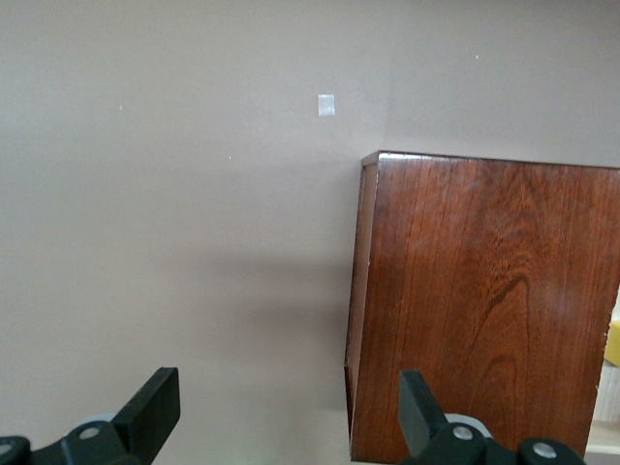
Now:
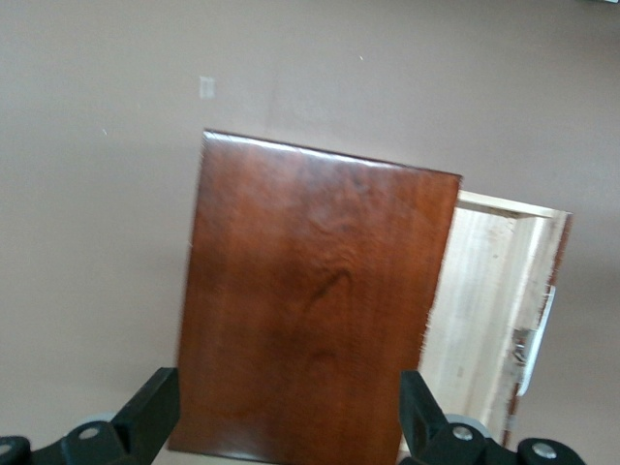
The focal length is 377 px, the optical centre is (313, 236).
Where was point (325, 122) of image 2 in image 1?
[443, 126]
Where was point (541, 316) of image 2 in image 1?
out of view
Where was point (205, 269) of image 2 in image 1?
[385, 286]
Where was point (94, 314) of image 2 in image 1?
[229, 332]
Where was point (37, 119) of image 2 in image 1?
[167, 153]
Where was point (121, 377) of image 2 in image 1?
[258, 390]
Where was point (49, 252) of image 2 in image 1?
[185, 277]
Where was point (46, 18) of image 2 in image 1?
[173, 58]
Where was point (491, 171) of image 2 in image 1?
out of view
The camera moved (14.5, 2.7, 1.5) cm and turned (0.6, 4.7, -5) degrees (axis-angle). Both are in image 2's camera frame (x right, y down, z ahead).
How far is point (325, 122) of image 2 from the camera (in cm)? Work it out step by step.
In image 1: (443, 126)
Lens distortion: small
With the camera's turn undone = (443, 126) rotated by (-0.6, -4.7, 5) degrees = (418, 143)
Shift in x = 418 - 325 = 93 px
Pixels from centre = 418 - 313 = 105 px
Depth = (focal length * move right - pixels from centre * move ahead) / shift = (377 * 14.5 - 105 * 1.5) / 93 = (5466.5 - 157.5) / 93 = 5309 / 93 = 57.1 cm
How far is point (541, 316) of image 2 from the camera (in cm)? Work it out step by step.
In image 1: out of view, so can't triangulate
Depth by eye ≈ 42.7 cm
